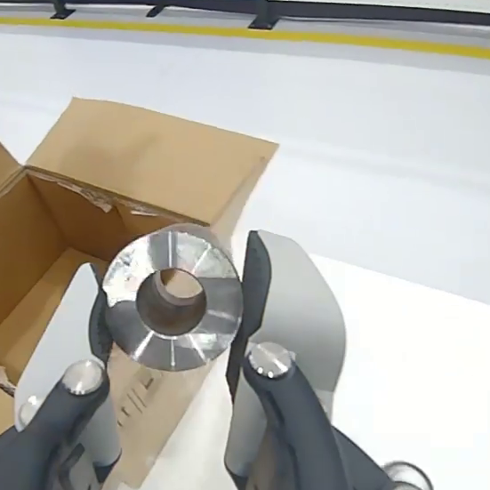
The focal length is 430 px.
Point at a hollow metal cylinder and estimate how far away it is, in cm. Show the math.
Pixel: (145, 282)
Endpoints: (152, 233), (192, 367)
Span in the image = √((192 - 152)² + (367 - 233)²) = 140 px
True span ≈ 3.6 cm
Distance from the camera = focal length × true span / span in the image = 430 × 3.6 / 140 = 11.1 cm
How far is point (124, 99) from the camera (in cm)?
210.1
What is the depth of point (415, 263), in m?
1.229
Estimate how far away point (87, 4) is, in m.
2.793
